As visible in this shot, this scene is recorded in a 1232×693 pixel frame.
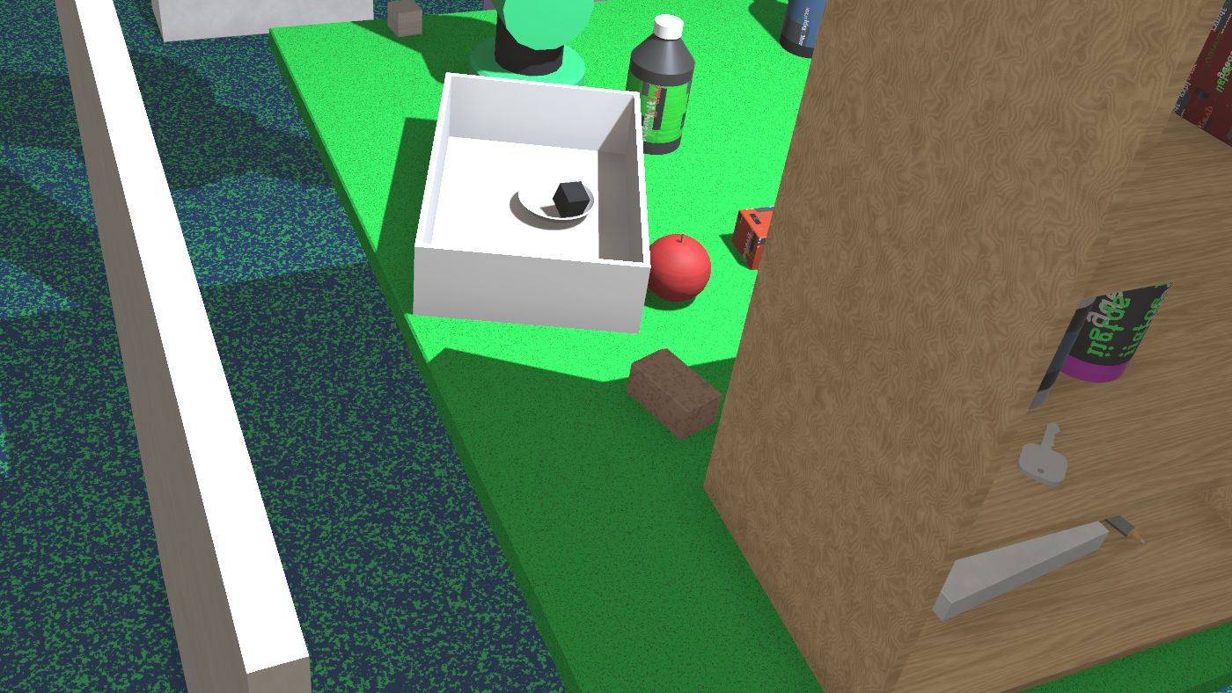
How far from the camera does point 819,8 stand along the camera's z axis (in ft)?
4.892

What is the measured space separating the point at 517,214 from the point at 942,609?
565 mm

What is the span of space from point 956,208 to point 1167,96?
141 mm

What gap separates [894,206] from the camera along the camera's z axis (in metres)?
0.661

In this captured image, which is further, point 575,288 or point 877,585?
point 575,288

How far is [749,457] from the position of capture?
87.3 centimetres

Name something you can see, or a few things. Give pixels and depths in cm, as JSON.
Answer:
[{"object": "bottle", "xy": [662, 84], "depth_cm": 126.1}, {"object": "bowl", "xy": [543, 194], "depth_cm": 122.0}]

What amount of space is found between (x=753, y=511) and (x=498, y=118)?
0.578 meters

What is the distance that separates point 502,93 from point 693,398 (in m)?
0.447

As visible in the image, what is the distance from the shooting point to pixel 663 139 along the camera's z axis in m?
1.306

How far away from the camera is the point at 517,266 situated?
1.034m

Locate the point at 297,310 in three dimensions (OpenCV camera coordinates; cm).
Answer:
(-65.0, -7.3, 248.4)

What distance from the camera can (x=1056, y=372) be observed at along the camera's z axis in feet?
2.481

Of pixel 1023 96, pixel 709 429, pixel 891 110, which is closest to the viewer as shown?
pixel 1023 96

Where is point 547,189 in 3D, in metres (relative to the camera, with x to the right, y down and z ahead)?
(-0.069, -0.158, 1.224)

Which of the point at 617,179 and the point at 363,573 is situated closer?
the point at 617,179

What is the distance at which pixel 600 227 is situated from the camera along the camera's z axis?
1197 millimetres

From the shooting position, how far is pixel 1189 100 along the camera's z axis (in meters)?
0.680
